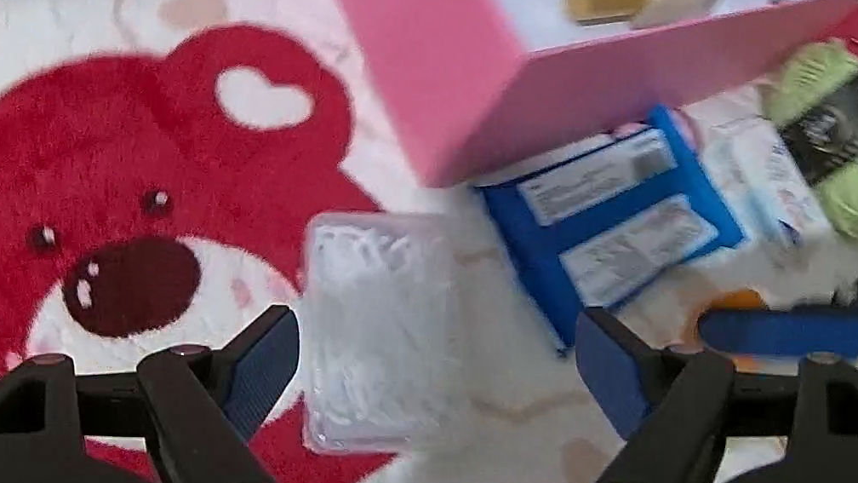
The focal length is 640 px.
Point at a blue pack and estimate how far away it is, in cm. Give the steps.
Location: (593, 226)
Opposite edges: (571, 158), (649, 285)
Span in pixels = sqrt((649 - 571)^2 + (285 - 158)^2) = 149 px
Physical span: about 6.8 cm
Distance from the camera = focal length * physical span / span in pixels = 640 * 6.8 / 149 = 29.2 cm
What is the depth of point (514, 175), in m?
0.289
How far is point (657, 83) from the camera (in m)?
0.273
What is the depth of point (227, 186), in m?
0.252
